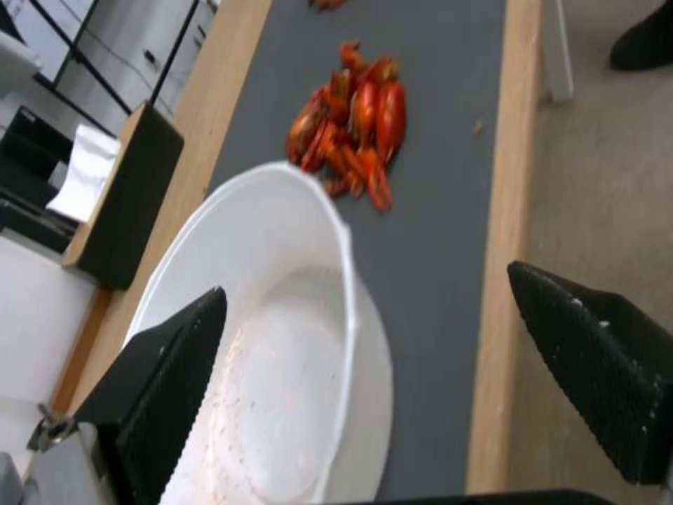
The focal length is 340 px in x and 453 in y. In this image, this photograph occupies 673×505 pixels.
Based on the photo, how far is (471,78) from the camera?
307mm

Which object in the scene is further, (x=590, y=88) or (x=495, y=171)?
(x=590, y=88)

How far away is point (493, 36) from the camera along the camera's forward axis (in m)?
0.309

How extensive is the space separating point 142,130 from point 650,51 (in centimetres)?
131.8

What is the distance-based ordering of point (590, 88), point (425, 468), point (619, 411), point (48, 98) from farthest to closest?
point (48, 98), point (590, 88), point (425, 468), point (619, 411)

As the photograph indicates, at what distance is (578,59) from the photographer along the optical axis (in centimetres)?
114.5

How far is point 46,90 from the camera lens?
6.408 feet

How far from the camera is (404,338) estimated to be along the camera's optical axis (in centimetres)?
26.1

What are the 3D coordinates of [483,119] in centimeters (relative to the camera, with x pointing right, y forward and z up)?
(12.5, 28.6, 8.6)

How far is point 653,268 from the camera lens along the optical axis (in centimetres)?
81.5

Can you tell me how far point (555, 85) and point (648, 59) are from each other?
8.90 inches

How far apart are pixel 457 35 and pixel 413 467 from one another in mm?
295

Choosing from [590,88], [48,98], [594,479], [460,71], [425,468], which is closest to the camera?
[425,468]

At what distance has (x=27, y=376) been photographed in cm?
52.0

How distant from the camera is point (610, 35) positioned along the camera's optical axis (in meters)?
1.111

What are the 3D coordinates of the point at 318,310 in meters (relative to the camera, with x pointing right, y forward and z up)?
(-0.015, 0.312, -0.038)

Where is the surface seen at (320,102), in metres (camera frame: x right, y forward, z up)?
(-0.016, 0.382, 0.128)

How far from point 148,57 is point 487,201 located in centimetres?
274.1

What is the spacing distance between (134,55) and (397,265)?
268.4 centimetres

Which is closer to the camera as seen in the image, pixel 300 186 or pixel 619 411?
pixel 619 411

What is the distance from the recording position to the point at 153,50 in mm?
2412

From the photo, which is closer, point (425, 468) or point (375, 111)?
point (425, 468)

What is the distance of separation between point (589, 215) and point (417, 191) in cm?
90.1
